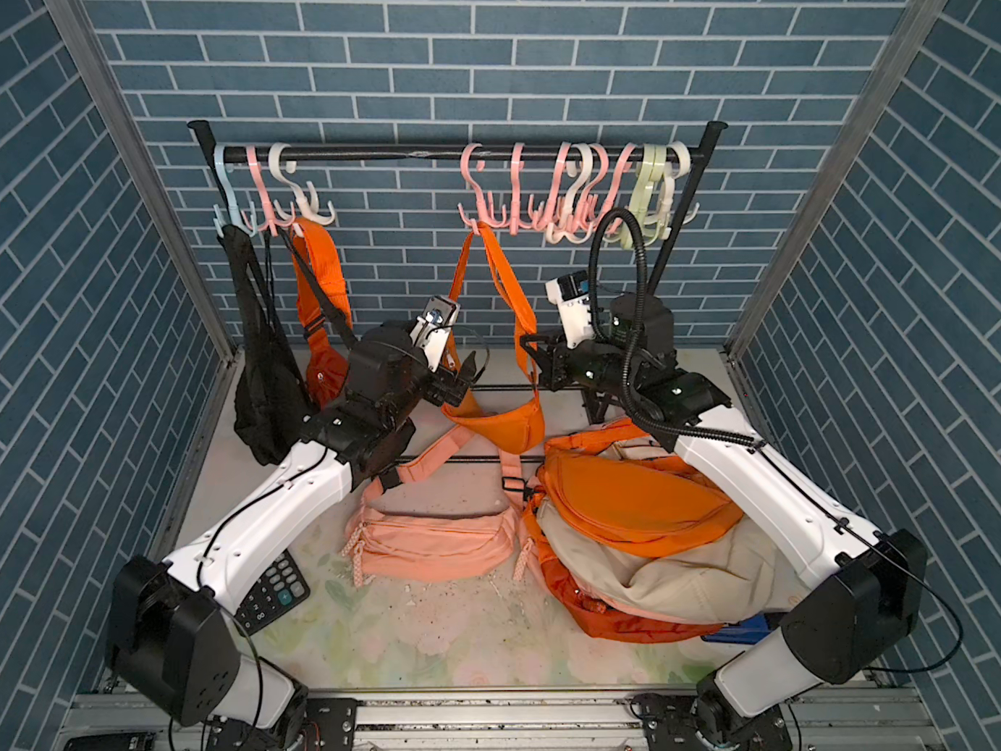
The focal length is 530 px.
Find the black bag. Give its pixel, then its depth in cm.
(273, 400), 83.4 cm
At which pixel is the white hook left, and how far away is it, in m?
(302, 208), 0.726 m
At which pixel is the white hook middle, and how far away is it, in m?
(560, 237), 0.734 m
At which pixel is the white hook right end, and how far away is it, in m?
(678, 158), 0.656 m
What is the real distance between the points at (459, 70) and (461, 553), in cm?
75.1
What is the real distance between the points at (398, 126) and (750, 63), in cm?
55.2
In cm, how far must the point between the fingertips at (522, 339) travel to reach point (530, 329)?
2.5
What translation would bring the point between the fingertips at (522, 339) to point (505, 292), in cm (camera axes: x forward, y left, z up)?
-4.0, 2.8, 6.0
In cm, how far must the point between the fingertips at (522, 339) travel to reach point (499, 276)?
10.0
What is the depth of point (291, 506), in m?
0.497
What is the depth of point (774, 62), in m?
0.816
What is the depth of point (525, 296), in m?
0.741
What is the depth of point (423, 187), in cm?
96.3
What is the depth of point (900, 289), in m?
0.808
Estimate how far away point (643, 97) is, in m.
0.852
